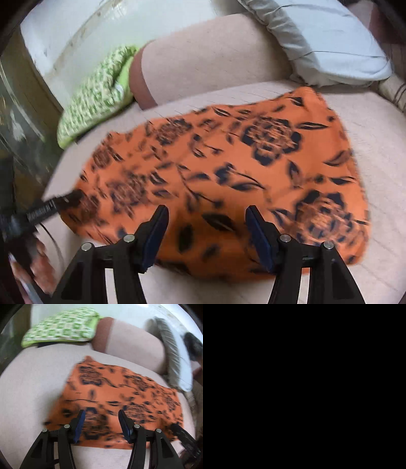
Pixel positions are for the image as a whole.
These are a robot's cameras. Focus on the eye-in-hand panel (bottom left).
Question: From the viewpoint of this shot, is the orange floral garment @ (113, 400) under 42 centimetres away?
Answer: yes

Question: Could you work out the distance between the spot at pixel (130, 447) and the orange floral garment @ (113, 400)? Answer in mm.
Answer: 117

